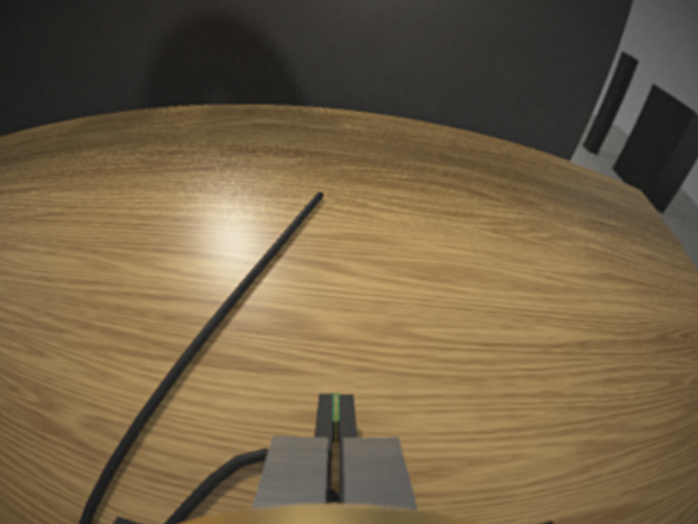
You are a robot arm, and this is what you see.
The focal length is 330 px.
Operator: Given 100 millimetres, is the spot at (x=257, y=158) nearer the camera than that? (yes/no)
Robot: no
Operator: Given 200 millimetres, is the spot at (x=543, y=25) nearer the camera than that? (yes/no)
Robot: no
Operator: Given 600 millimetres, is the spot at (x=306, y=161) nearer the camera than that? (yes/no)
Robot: yes
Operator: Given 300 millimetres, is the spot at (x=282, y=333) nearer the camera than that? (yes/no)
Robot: yes
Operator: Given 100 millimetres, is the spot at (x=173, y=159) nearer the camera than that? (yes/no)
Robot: no
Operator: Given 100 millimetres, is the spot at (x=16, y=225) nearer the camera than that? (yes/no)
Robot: no
